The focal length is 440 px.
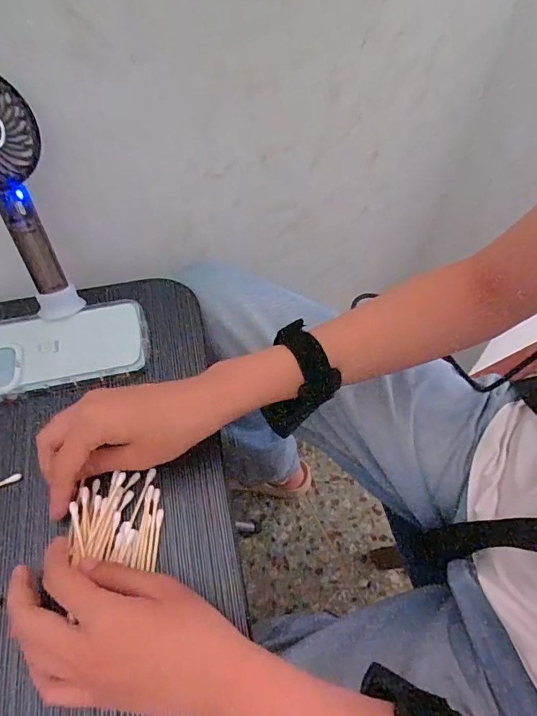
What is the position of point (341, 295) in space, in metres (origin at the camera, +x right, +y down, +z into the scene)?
(0.114, -0.091, 0.704)

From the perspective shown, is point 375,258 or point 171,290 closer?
point 171,290

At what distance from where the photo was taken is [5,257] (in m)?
0.387

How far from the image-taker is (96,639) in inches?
8.25

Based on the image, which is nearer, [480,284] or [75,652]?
[75,652]

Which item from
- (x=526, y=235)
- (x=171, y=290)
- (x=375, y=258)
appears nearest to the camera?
(x=526, y=235)

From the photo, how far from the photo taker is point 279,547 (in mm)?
736

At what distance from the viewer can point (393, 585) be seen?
0.696 m

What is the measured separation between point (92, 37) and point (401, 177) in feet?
1.259

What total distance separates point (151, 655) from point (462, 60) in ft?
2.034

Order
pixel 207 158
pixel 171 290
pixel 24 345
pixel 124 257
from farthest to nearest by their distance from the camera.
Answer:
pixel 124 257 → pixel 207 158 → pixel 171 290 → pixel 24 345

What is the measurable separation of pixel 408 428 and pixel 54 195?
39.4 centimetres

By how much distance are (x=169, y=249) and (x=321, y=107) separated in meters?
0.217

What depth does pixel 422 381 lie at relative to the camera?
0.403 meters

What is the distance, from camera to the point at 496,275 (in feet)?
1.031

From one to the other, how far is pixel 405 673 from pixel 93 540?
0.832 ft

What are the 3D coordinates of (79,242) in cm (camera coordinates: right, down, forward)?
(-19.7, -11.6, 47.4)

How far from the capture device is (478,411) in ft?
1.310

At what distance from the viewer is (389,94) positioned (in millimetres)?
510

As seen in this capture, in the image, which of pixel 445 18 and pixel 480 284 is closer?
pixel 480 284

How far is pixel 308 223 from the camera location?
58.3cm

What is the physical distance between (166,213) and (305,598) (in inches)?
24.30

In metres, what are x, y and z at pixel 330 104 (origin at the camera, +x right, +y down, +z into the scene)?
(0.064, -0.254, 0.487)
